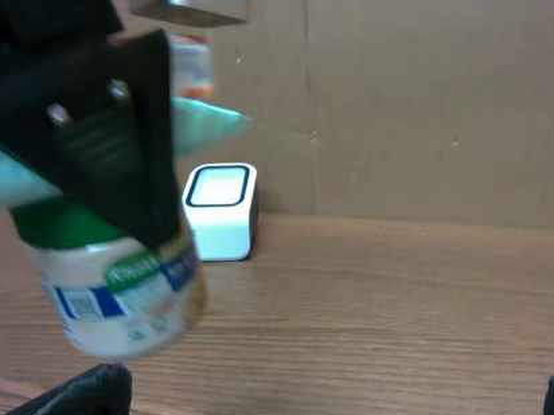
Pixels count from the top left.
Input: After the wrist spins the camera 360 degrees about its viewing axis, where does the jar located at (125, 289) appear, left or right?
Output: Left.
Input: Scanning the photo from top to bottom, which of the green ribbed cap located at (57, 224) or the jar located at (125, 289) would you reach first?
Output: The green ribbed cap.
